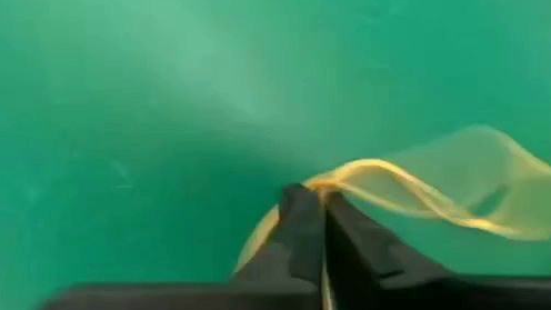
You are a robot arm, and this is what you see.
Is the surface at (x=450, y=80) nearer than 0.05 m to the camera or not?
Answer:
no
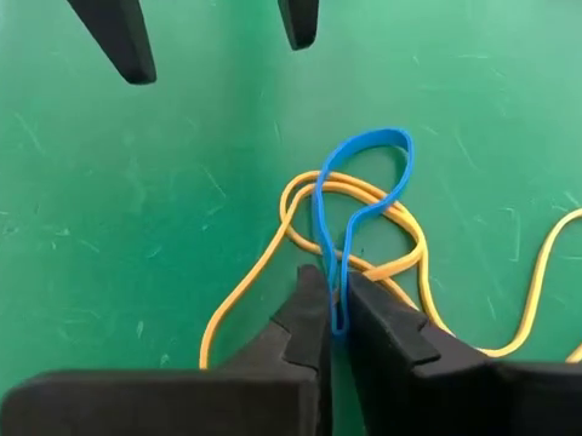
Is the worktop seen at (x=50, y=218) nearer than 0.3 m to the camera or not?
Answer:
yes
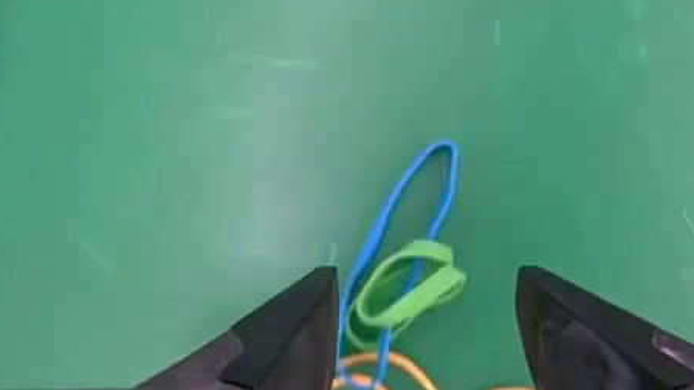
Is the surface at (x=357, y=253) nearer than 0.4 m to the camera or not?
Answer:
yes
